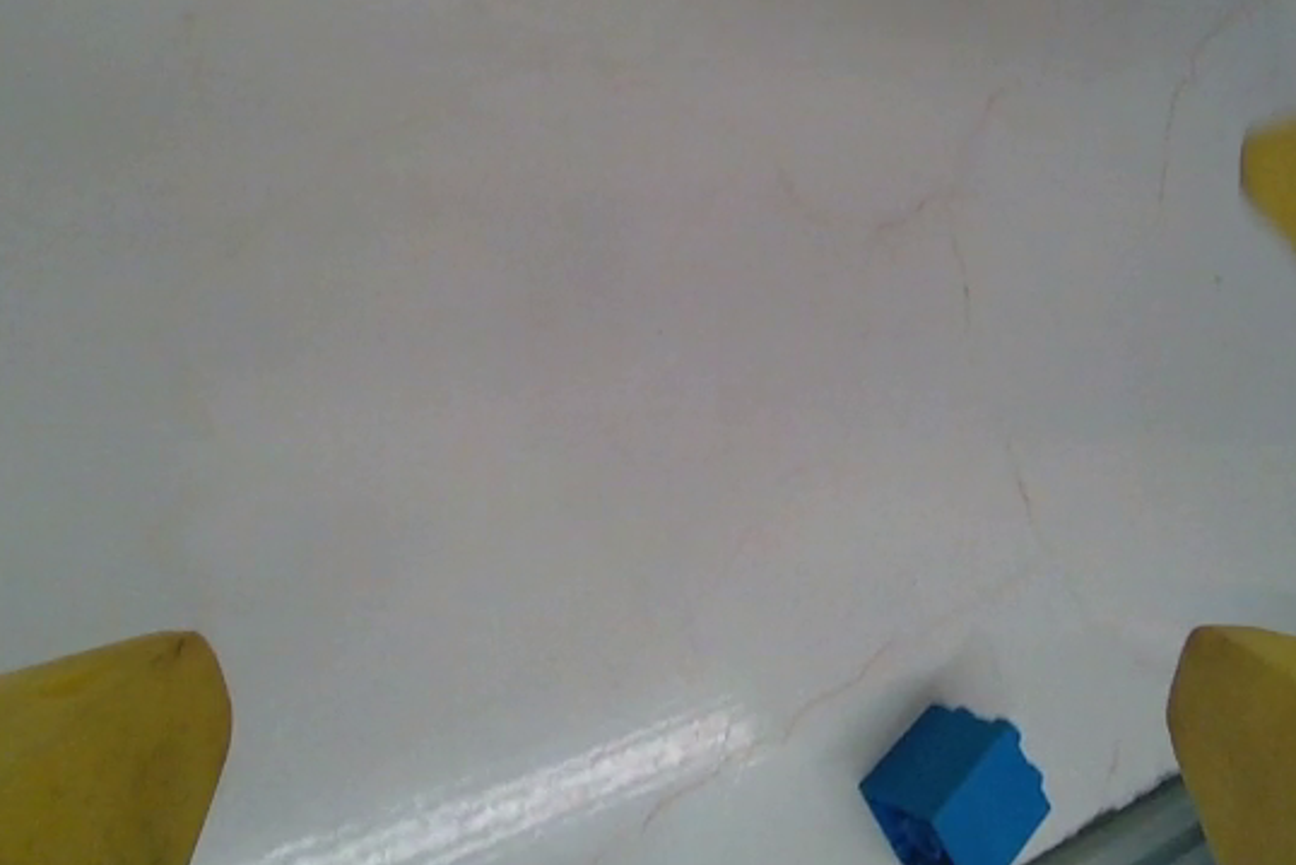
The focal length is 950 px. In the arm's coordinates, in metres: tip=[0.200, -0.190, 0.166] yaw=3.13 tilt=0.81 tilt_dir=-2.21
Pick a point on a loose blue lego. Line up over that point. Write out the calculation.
Loose blue lego: at (957, 801)
Going straight down, the gripper lands at: (357, 577)
Gap right in the image ≈ 0.160 m
Gap up in the image ≈ -0.067 m
Image right, in the arm's axes = (cos(yaw), sin(yaw)) = (cos(3.13), sin(3.13)) = (-1.000, 0.012)
Image up, in the arm's axes = (-sin(yaw), cos(yaw)) = (-0.012, -1.000)
Move = gap right × image right + gap up × image up = 0.160 × (-1.000, 0.012) + (-0.067) × (-0.012, -1.000) = (-0.159, 0.069) m
Target = tip + move = (0.200, -0.190) + (-0.159, 0.069) = (0.041, -0.121) m
Distance to move = √((-0.159)² + 0.069²) = 0.173 m
Lined up to begin with (within 0.02 m)? 0.173 ≥ 0.02, so no
